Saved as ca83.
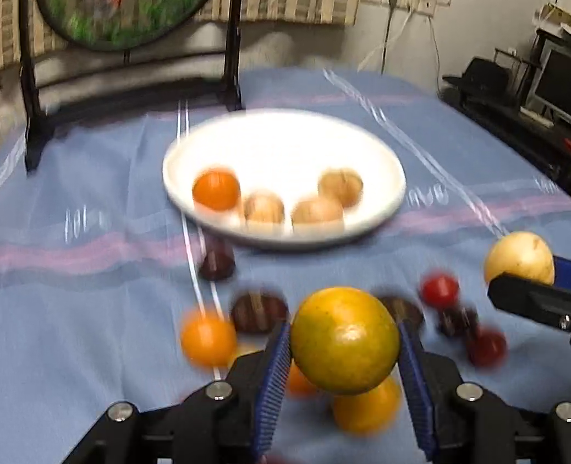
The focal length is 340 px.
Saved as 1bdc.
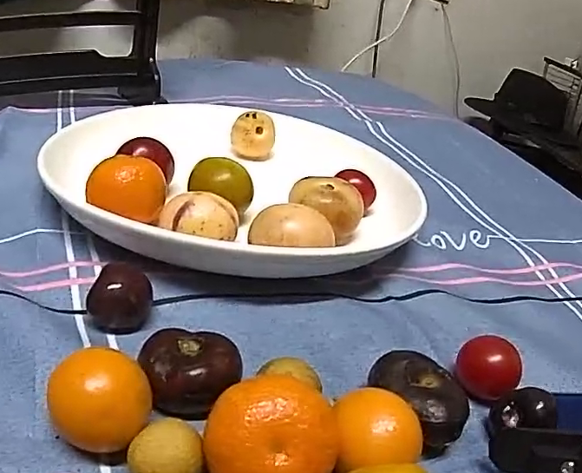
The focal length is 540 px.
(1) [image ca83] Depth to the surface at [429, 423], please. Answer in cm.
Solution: about 6.7 centimetres
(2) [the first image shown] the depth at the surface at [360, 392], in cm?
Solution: about 10.6 centimetres
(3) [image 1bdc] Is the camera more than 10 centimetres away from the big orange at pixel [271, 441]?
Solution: yes
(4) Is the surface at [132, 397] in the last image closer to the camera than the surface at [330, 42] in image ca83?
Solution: yes
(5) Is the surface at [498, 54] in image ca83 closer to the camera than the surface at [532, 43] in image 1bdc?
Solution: yes
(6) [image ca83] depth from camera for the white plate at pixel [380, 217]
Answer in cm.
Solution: about 28.4 centimetres
